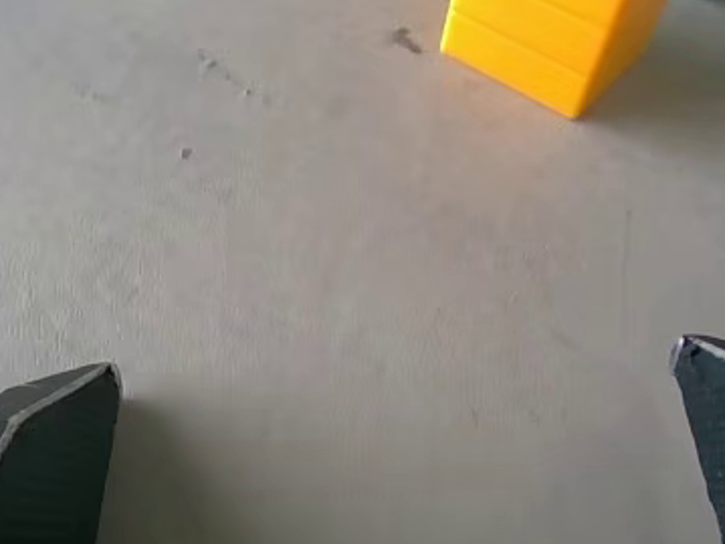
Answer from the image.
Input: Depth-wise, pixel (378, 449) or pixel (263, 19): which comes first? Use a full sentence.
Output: Between pixel (378, 449) and pixel (263, 19), the one that comes first in depth is pixel (378, 449).
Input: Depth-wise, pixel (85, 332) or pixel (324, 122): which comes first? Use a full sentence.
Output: Between pixel (85, 332) and pixel (324, 122), the one that comes first in depth is pixel (85, 332).
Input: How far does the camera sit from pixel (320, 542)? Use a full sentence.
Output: From the viewpoint of this photo, pixel (320, 542) is 9.2 cm away.
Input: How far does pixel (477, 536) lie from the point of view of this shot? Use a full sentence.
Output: Seen from the camera, pixel (477, 536) lies at a depth of 9.4 cm.
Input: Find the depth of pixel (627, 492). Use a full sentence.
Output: Pixel (627, 492) appears at a camera distance of 10.0 cm.
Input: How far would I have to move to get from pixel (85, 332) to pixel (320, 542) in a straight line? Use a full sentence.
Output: The distance from pixel (85, 332) to pixel (320, 542) is 4.5 cm.
